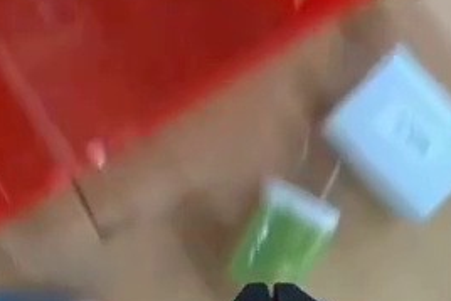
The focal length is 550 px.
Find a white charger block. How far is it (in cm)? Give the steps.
Pixel: (403, 132)
Edge pixels: (364, 179), (450, 96)
Apparent span = √((450 − 364)² + (179 − 96)²) = 120 px
Actual span ≈ 4.0 cm
Depth = focal length × actual span / apparent span = 550 × 4.0 / 120 = 18.3 cm
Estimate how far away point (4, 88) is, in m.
0.20
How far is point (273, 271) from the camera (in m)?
0.20
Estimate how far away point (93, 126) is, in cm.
20.4
